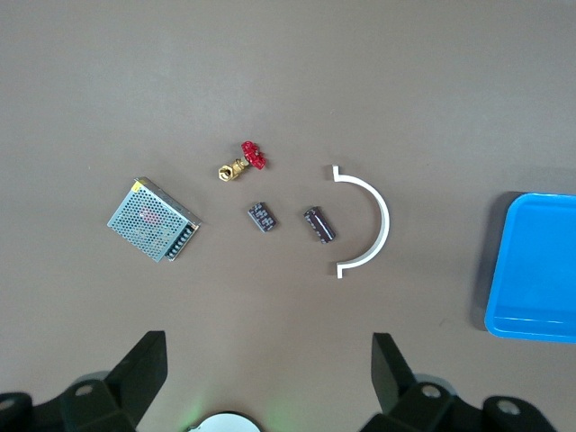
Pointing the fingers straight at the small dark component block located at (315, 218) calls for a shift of 0.05 meters to the right and 0.03 meters up.
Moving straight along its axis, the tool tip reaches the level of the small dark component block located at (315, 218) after 0.43 meters.
